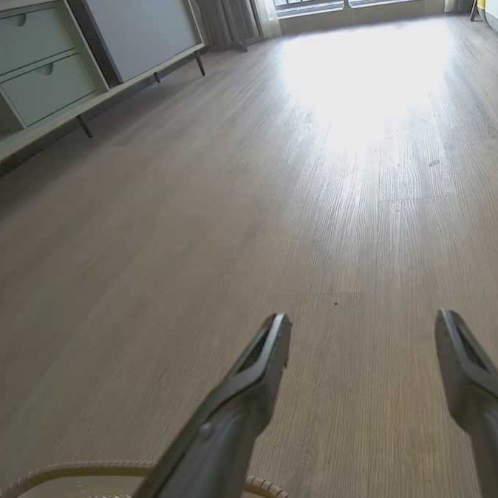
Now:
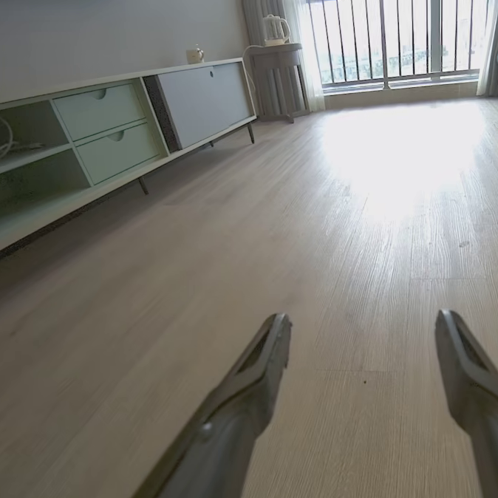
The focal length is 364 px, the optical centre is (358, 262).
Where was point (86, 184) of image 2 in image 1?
[18, 126]
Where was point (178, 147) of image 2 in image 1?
[118, 81]
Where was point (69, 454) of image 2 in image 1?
[33, 398]
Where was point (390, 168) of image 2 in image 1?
[354, 93]
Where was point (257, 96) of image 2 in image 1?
[203, 21]
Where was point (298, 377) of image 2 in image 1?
[267, 302]
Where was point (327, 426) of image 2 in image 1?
[299, 345]
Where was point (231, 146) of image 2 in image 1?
[180, 80]
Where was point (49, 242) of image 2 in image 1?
out of view
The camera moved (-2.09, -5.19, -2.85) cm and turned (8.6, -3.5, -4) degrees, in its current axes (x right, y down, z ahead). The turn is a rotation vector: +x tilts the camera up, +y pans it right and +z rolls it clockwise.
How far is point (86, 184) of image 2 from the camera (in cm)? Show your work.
Match in image 1: (18, 126)
Lens distortion: too large to triangulate
Estimated depth ≈ 126.2 cm
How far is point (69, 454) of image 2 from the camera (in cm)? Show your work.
Match in image 1: (33, 398)
Lens distortion: too large to triangulate
Estimated depth ≈ 58.0 cm
